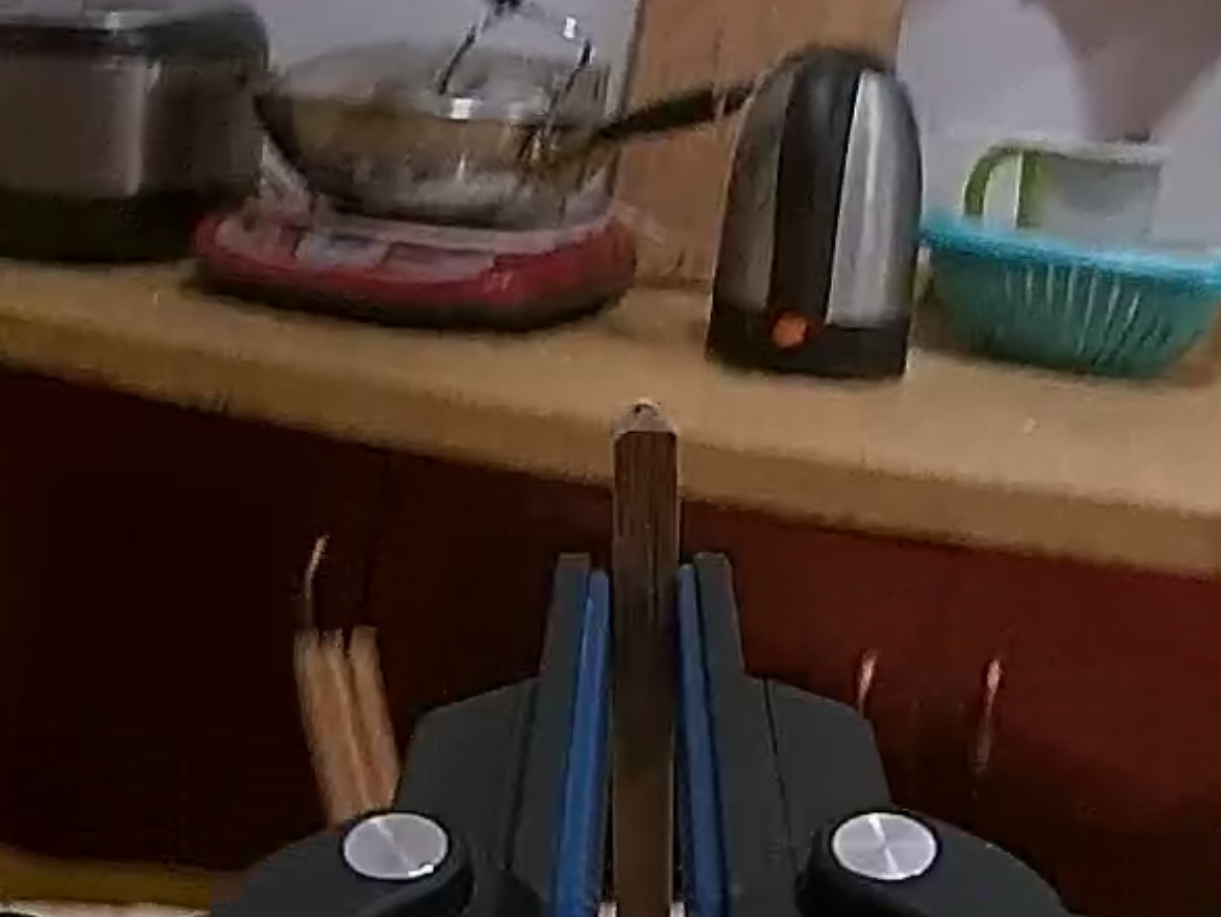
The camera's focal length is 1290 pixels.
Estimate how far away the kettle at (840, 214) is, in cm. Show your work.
Real size ≈ 13.9 cm
Opposite edges: (726, 201), (919, 223)
Apparent size = √((919 − 726)² + (223 − 201)²) = 194 px
Depth = focal length × real size ÷ apparent size = 1290 × 13.9 ÷ 194 = 92.4 cm
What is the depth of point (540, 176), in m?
1.03
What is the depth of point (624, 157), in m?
1.27
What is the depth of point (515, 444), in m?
0.77
